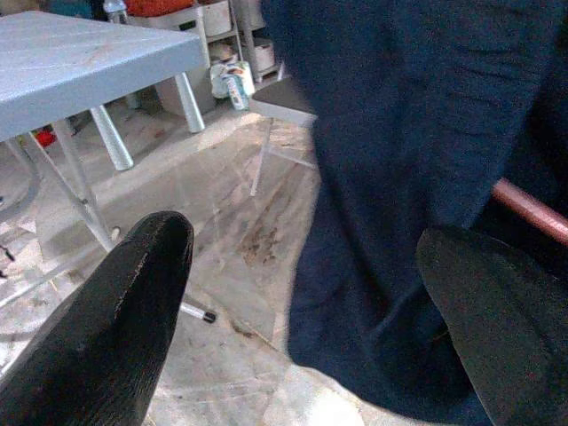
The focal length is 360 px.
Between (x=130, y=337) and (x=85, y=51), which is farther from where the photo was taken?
(x=85, y=51)

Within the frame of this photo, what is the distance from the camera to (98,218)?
0.924 metres

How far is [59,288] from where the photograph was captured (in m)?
1.140

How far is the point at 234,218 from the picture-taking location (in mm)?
1302

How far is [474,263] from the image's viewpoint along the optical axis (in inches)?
3.06

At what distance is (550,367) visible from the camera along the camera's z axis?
2.28 inches

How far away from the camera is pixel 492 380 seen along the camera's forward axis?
0.070 meters

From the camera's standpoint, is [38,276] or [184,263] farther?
[38,276]

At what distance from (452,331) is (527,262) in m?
0.024

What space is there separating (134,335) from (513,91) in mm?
112

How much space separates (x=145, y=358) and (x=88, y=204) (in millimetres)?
964

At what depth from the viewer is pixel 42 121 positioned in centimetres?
44.6

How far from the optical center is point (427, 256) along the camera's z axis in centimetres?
9.9

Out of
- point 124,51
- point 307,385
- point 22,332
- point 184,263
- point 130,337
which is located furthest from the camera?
point 22,332

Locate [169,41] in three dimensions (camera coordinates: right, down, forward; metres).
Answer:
(-0.183, -0.264, 0.558)

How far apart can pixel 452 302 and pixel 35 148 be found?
3.248 feet

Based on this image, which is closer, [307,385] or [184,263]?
[184,263]

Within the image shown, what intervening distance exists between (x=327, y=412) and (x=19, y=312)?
94.8 cm

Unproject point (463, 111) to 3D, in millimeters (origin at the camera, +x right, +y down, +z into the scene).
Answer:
(53, -30, 109)

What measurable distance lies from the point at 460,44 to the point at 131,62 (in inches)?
19.97

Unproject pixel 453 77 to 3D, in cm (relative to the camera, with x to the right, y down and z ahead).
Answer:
(5.0, -4.0, 10.8)

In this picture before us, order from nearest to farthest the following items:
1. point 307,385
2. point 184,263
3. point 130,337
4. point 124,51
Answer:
point 130,337 → point 184,263 → point 124,51 → point 307,385

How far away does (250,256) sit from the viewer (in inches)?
45.39
